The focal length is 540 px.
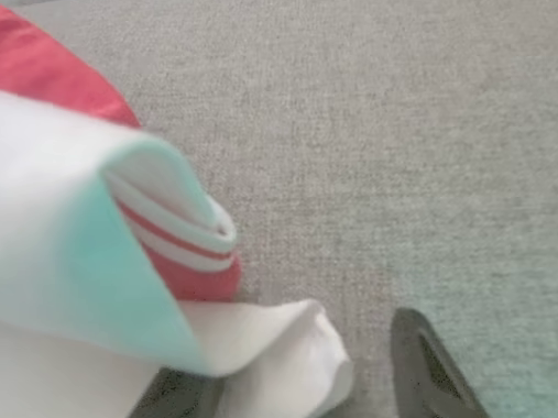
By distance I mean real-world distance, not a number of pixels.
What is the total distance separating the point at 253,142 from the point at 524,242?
72 millimetres

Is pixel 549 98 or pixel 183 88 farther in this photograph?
pixel 183 88

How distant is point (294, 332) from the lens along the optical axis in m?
0.096

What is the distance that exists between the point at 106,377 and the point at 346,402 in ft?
0.140

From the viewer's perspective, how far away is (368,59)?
0.174m

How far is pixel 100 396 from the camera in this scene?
9.2 centimetres

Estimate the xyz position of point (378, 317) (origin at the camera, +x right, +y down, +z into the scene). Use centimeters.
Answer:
(1.9, 2.0, 10.0)

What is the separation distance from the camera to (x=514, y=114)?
0.463ft

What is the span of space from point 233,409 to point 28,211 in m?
0.046

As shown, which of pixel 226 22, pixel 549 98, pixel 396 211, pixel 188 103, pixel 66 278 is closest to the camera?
pixel 66 278

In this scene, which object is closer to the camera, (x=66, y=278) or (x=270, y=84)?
(x=66, y=278)

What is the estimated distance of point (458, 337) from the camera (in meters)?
0.094

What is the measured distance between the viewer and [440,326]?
96mm

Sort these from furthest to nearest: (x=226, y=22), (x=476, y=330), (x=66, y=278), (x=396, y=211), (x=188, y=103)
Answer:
(x=226, y=22) → (x=188, y=103) → (x=396, y=211) → (x=476, y=330) → (x=66, y=278)

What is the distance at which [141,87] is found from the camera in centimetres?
17.8

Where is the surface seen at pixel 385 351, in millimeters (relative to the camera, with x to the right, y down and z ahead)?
(19, 26, 94)

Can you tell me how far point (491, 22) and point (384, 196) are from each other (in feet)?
0.315

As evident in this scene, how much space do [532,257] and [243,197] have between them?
65 mm

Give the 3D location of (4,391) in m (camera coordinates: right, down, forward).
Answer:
(-0.049, 0.032, 0.095)

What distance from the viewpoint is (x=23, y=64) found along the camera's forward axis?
145 mm

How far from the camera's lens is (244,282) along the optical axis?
0.109m

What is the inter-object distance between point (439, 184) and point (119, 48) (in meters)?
0.133

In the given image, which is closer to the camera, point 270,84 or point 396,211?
point 396,211
